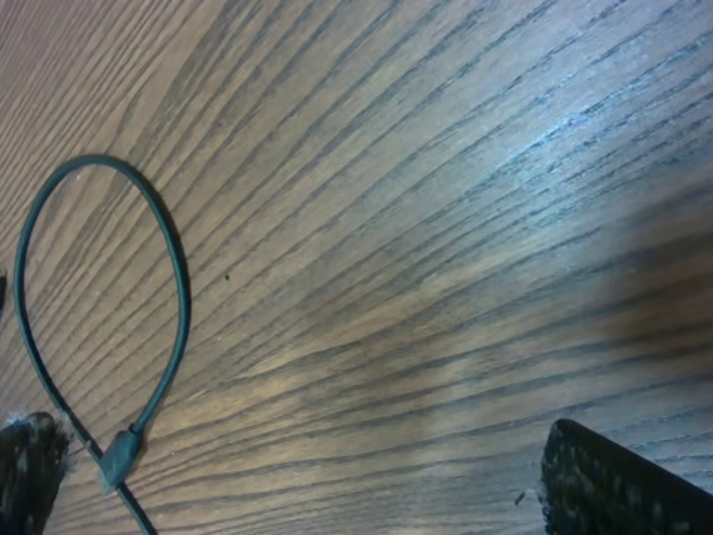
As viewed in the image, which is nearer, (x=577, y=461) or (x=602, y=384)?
(x=577, y=461)

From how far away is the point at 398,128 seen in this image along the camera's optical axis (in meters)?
0.138

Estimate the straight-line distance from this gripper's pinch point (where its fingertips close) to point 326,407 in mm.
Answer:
72

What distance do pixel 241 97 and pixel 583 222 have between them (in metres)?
0.113

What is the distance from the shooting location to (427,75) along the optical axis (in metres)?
0.133

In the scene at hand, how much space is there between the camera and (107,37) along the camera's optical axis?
0.190 meters

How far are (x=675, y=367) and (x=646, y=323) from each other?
12 mm

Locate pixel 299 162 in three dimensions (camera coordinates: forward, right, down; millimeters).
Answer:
(156, -19, -34)

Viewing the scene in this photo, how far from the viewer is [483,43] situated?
0.125 metres

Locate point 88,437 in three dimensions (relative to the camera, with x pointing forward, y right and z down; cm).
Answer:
(24.2, -14.2, 9.0)

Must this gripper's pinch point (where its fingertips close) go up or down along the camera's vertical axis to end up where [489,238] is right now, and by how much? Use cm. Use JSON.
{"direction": "up", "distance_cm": 4.2}

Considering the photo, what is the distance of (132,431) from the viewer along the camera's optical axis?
21.9cm

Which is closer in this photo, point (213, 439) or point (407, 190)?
point (407, 190)

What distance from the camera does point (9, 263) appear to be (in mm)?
256

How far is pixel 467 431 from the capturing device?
0.143 meters

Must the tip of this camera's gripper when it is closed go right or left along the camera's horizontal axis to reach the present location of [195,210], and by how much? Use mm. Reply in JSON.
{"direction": "left", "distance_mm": 53}

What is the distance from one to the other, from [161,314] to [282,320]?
0.214 feet

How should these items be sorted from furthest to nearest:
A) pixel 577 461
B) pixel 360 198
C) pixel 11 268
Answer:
pixel 11 268 → pixel 360 198 → pixel 577 461

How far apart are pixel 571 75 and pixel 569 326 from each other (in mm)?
61

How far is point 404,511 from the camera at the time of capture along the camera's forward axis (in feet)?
0.514

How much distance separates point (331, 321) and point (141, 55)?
12.9 centimetres

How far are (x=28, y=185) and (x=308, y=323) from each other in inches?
7.09

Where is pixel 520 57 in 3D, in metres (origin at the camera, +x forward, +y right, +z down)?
(0.121, 0.040, -0.052)

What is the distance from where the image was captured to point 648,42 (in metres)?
0.110

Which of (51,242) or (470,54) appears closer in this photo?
(470,54)

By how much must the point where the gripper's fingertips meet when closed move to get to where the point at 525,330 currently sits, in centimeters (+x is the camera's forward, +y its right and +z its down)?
(3.7, 5.3, -1.8)

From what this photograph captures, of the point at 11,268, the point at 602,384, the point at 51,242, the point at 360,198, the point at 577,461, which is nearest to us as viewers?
the point at 577,461
